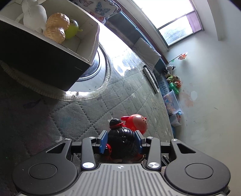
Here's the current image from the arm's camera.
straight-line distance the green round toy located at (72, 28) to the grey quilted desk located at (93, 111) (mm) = 179
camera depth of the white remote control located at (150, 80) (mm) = 587
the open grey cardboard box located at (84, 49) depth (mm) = 180
